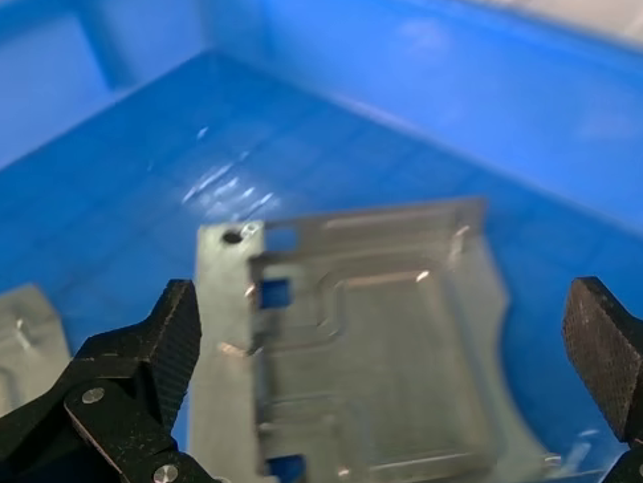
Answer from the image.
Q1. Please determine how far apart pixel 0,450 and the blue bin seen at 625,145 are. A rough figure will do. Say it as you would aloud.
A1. Two hundred fifty-four millimetres

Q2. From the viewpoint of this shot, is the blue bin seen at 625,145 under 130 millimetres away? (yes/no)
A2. No

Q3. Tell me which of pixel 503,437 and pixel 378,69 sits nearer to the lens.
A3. Pixel 503,437

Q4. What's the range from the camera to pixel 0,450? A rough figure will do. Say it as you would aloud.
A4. Ninety-six millimetres

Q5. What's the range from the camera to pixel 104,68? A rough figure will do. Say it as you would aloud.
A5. Three hundred forty-two millimetres

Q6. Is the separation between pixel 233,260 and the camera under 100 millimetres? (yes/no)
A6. No

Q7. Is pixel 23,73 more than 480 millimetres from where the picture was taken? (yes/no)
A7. No

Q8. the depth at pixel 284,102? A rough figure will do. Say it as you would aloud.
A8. Three hundred forty-seven millimetres

